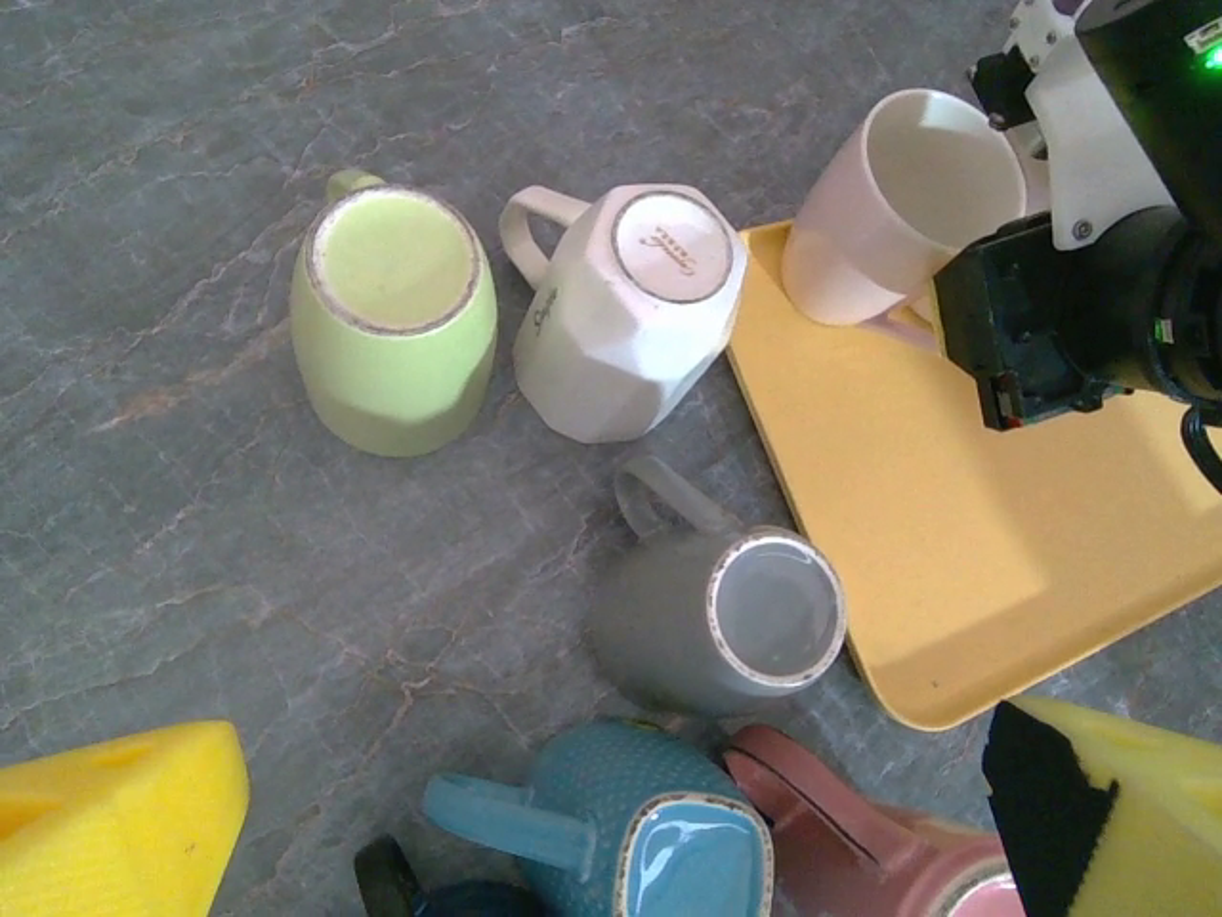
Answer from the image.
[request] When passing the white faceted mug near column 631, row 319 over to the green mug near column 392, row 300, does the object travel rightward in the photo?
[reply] no
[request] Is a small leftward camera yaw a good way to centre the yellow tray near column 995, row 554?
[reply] no
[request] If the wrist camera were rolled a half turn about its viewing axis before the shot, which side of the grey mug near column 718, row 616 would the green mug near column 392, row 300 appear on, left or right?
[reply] right
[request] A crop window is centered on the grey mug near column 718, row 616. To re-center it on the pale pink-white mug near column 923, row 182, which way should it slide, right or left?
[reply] right
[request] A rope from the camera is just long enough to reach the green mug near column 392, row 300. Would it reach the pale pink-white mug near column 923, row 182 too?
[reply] no
